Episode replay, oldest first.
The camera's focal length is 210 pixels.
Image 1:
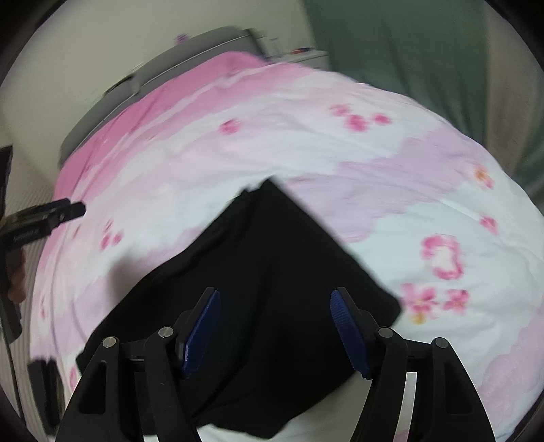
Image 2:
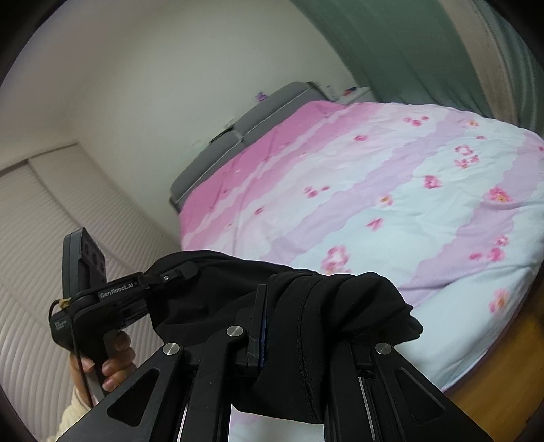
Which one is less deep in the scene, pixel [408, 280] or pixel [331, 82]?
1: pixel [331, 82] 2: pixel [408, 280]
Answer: 2: pixel [408, 280]
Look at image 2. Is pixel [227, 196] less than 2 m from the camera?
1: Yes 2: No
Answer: 1: Yes
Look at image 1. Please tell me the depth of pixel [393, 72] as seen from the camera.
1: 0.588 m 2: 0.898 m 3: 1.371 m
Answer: 2: 0.898 m
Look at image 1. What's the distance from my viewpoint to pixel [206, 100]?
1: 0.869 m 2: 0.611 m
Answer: 2: 0.611 m
